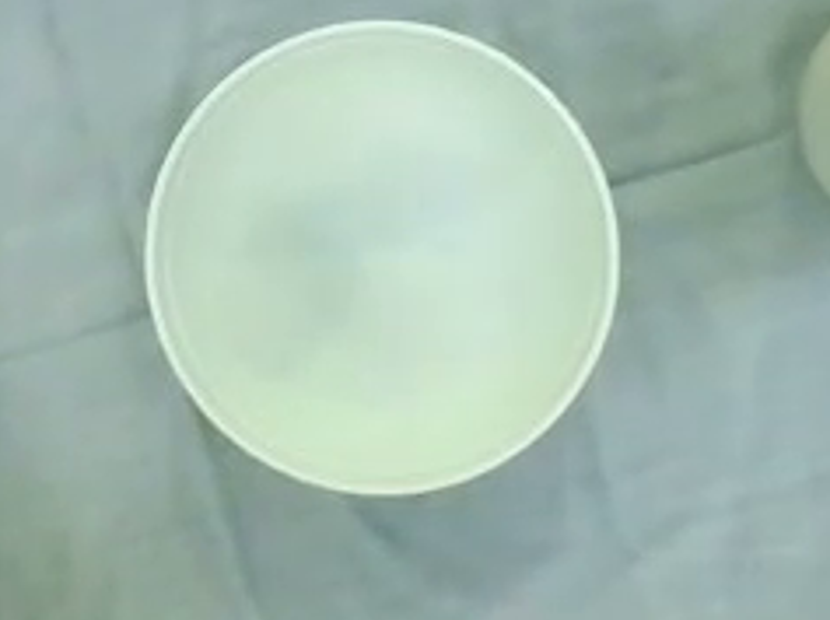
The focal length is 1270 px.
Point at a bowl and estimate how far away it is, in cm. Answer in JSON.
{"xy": [383, 236], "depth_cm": 34.6}
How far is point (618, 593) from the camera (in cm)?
36.6
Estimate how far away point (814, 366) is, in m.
0.362
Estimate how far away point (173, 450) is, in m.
0.357
